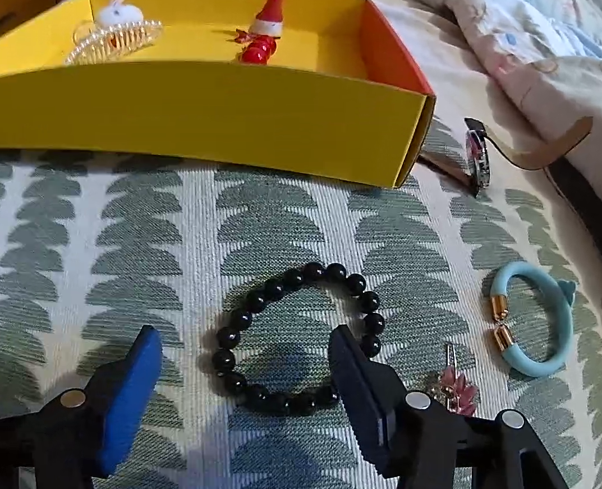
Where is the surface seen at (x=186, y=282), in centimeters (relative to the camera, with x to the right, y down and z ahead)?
(-4.9, 1.6, 14.4)

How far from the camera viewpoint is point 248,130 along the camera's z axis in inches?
5.99

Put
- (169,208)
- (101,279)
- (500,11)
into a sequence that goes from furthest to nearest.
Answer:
(500,11) → (169,208) → (101,279)

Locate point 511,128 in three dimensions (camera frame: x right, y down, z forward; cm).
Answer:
(21.4, -11.2, 28.7)

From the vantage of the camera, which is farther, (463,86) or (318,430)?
(463,86)

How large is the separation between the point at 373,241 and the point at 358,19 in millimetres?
278

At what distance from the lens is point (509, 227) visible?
19.3 centimetres

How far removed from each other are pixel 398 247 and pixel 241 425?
10.7 centimetres

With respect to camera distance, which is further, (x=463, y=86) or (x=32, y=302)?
(x=463, y=86)

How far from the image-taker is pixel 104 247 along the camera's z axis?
0.489 ft

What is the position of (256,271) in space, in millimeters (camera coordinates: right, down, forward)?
(-19, 12, 150)

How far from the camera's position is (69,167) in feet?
0.583

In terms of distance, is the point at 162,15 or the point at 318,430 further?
the point at 162,15

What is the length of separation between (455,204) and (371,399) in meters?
0.144

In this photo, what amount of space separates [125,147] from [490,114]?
0.321 meters

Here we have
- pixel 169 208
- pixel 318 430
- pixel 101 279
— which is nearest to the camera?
pixel 318 430

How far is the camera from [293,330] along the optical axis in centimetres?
14.0

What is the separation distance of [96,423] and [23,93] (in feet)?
0.580

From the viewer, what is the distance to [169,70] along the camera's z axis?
128 mm

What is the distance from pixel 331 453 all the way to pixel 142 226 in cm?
13.3

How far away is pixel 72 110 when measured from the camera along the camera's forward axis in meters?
0.143

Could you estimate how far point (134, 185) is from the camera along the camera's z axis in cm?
17.0

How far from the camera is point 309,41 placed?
0.300 metres
